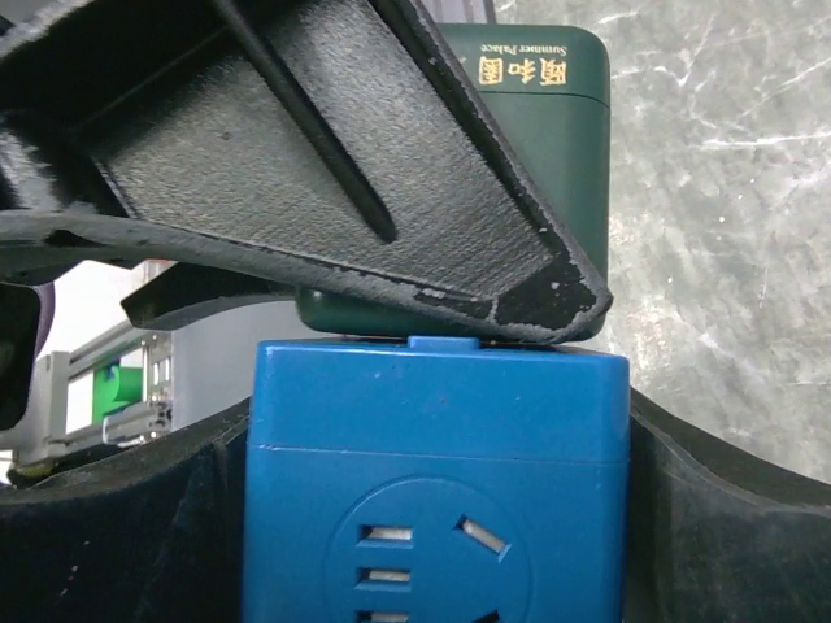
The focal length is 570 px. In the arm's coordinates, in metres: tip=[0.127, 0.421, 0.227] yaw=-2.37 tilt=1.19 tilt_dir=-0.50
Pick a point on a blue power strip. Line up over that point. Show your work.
Blue power strip: pixel (436, 489)
Spot straight below the gripper: (695, 409)
Gap right in the image ≈ 0.038 m, after correcting for the viewing angle (in raw pixels, the point is left of the landing spot)
Gap up in the image ≈ -0.023 m
Image right, in the arm's axes = (cos(yaw), sin(yaw)) = (cos(-2.37), sin(-2.37)) = (-0.717, -0.697)
Image up, in the arm's axes = (-sin(yaw), cos(yaw)) = (0.697, -0.717)
Move = gap right · image right + gap up · image up = 0.038 · (-0.717, -0.697) + (-0.023) · (0.697, -0.717) = (-0.043, -0.010) m
New position = tip + move = (0.127, 0.421) + (-0.043, -0.010) = (0.084, 0.411) m
Length of the move = √((-0.043)² + (-0.010)²) = 0.044 m
Lined up before moving (within 0.02 m)? 0.044 ≥ 0.02, so no
